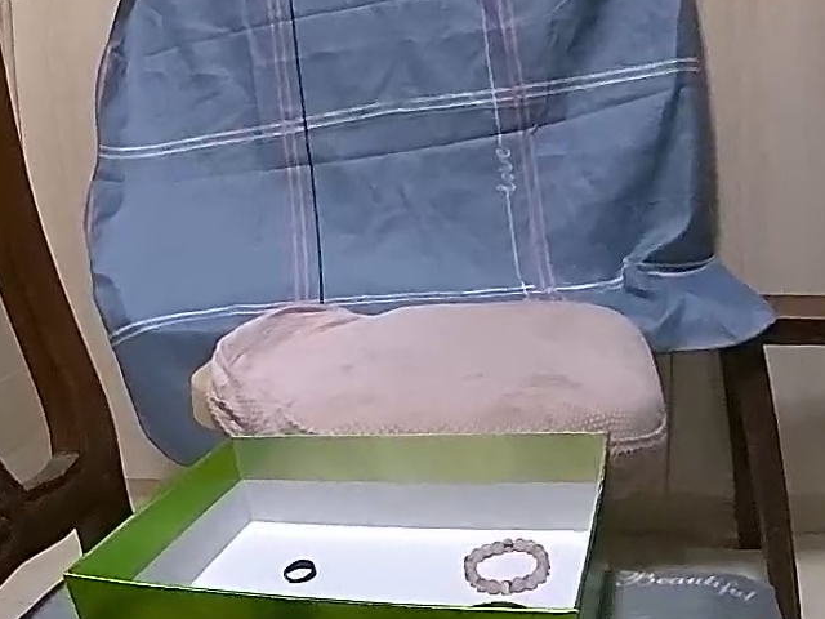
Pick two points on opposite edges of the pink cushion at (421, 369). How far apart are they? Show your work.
Actual size ≈ 38.1 cm
Endpoints: (210, 358), (660, 382)
Size in pixels = sqrt((660 - 210)^2 + (382 - 358)^2) = 451 px
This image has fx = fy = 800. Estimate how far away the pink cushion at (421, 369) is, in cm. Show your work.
Depth = focal length * actual size / size in pixels = 800 * 38.1 / 451 = 67.6 cm
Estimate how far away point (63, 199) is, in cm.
133.7
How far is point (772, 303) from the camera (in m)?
0.982
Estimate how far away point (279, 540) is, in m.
0.557
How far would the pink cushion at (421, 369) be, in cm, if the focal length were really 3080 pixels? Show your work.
Depth = focal length * actual size / size in pixels = 3080 * 38.1 / 451 = 260.2 cm
